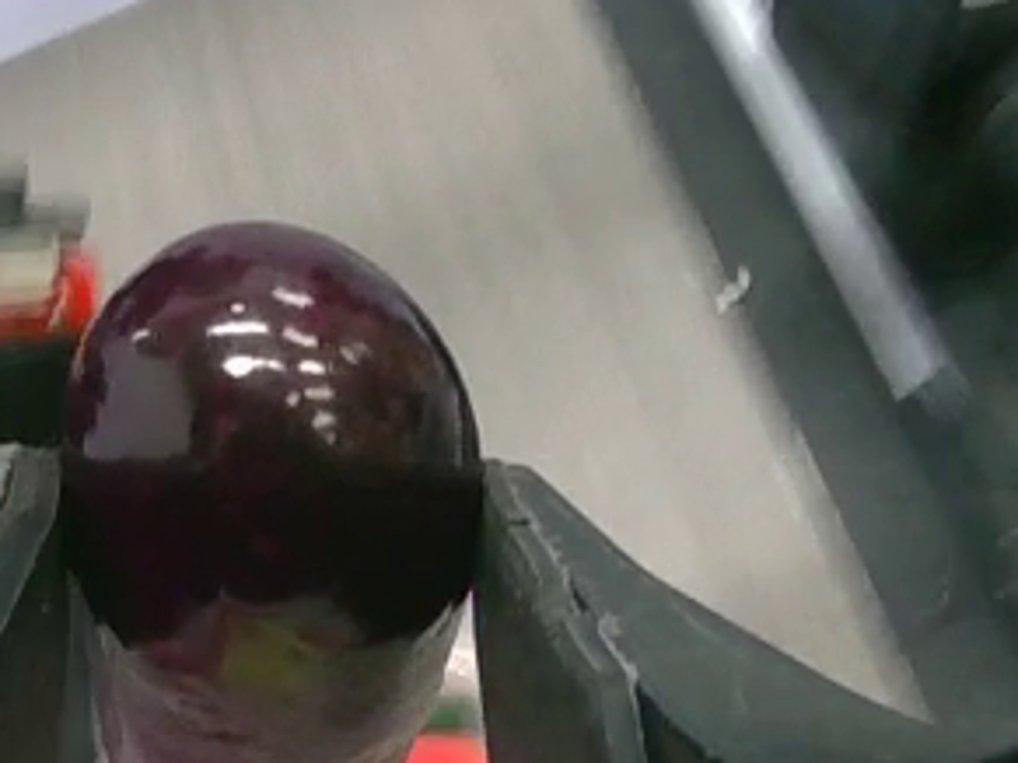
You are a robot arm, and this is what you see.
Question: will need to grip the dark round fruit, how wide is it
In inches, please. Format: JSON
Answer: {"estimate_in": 1.6}

